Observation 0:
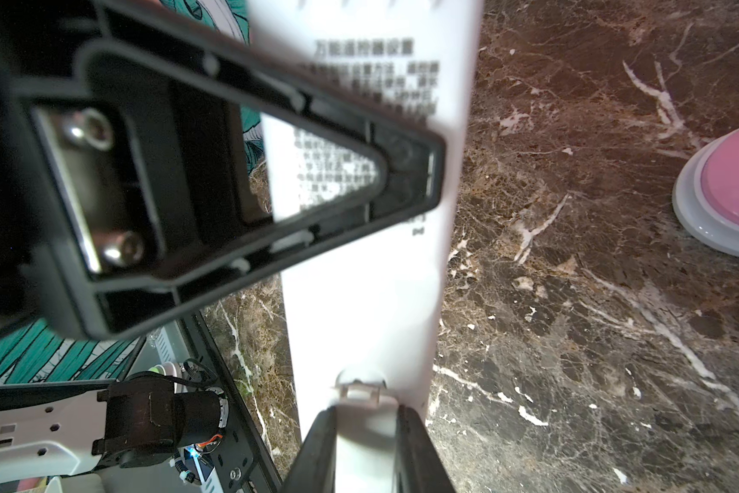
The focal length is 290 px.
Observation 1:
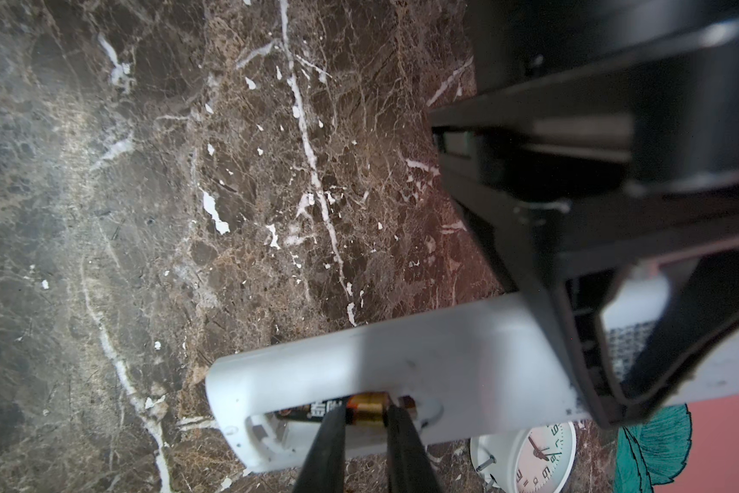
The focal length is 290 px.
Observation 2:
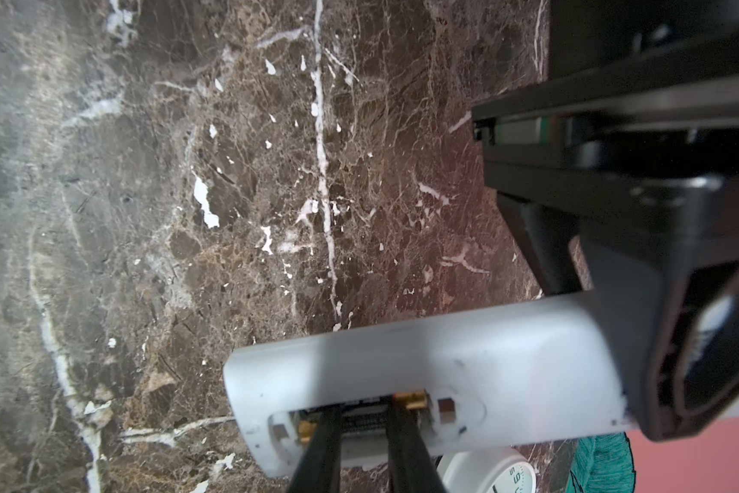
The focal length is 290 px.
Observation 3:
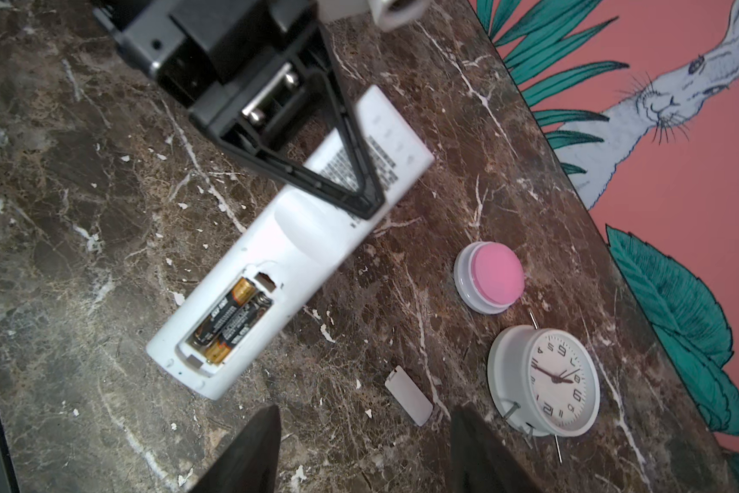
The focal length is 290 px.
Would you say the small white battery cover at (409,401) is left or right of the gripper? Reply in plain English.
Right, judging by the image.
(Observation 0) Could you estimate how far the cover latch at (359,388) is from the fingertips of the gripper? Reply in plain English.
The fingertips are 0.6 inches from the cover latch at (359,388).
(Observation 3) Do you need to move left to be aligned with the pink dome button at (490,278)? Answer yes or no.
no
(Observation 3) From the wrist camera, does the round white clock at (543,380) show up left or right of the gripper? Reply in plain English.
That's right.
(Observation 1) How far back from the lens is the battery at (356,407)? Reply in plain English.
I'd estimate 3.4 inches.
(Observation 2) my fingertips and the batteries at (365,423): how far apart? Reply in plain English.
That's about 0.1 inches.
